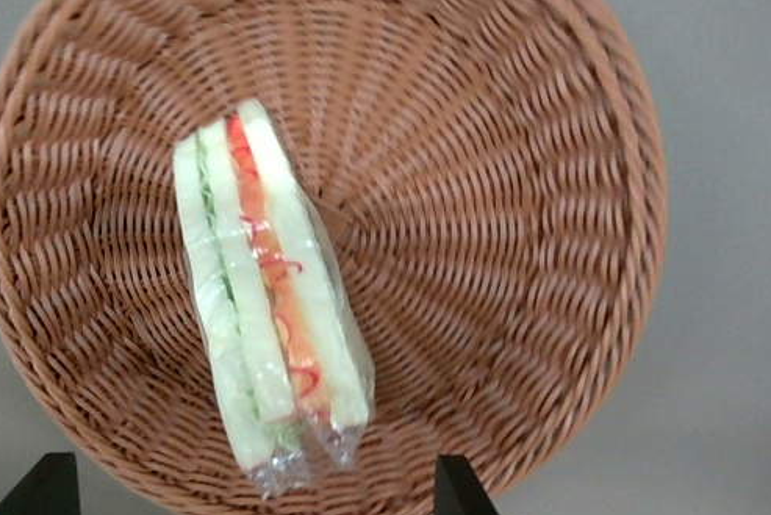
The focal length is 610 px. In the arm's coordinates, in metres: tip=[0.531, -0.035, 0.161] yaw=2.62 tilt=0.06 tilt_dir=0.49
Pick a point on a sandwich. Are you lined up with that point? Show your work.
Sandwich: at (263, 310)
Where the gripper would land: (272, 404)
Offset right in the picture ≈ -0.005 m
Offset up in the picture ≈ 0.025 m
Picture right, in the arm's axes = (cos(yaw), sin(yaw)) = (cos(2.62), sin(2.62)) = (-0.867, 0.498)
Picture up, in the arm's axes = (-sin(yaw), cos(yaw)) = (-0.498, -0.867)
Move = offset right · picture right + offset up · picture up = -0.005 · (-0.867, 0.498) + 0.025 · (-0.498, -0.867) = (-0.008, -0.024) m
Goal = tip + move = (0.531, -0.035) + (-0.008, -0.024) = (0.523, -0.059) m
Distance to move = √((-0.008)² + (-0.024)²) = 0.025 m
Lined up (within 0.02 m)? 0.025 ≥ 0.02, so no
